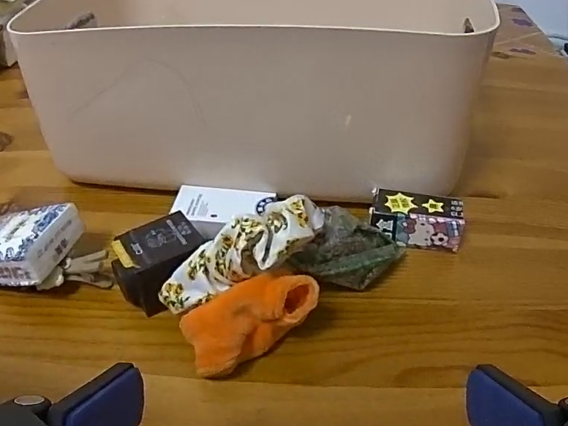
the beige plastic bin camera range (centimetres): 26.9
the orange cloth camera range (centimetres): 23.8
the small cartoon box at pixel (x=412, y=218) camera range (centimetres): 29.8
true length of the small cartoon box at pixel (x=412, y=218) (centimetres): 5.2
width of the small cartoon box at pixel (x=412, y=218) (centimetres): 2.9
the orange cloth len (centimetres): 6.1
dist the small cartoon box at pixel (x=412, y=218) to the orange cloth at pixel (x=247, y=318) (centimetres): 11.2
